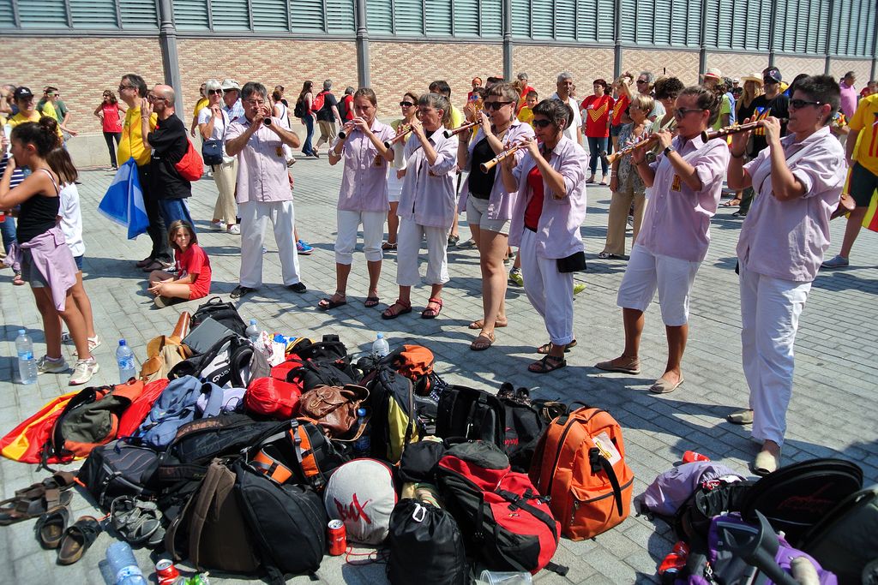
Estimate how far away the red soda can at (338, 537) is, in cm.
347.3
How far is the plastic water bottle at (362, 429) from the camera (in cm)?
409.4
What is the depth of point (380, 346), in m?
5.668
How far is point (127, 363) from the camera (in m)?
5.414
